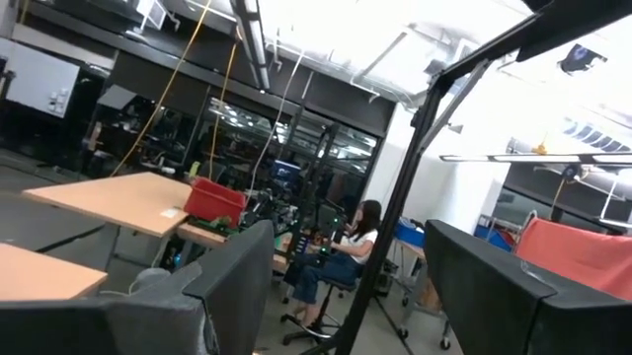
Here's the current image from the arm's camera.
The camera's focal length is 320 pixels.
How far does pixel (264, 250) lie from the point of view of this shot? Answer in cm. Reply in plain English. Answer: 9.2 centimeters or so.
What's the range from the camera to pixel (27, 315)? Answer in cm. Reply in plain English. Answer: Close to 3.5 centimeters.
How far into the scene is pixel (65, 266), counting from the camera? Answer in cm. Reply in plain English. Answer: I'd estimate 118.2 centimeters.
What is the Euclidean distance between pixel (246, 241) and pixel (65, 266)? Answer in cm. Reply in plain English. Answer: Roughly 146.6 centimeters in a straight line.
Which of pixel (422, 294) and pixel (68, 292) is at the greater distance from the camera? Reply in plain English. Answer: Pixel (422, 294) is the more distant one.
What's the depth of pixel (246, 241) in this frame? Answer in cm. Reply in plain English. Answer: Its depth is about 8.8 centimeters.
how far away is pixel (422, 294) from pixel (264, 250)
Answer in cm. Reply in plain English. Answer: Looks like 461.1 centimeters.
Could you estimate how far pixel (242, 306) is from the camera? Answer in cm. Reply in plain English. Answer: Looks like 7.6 centimeters.
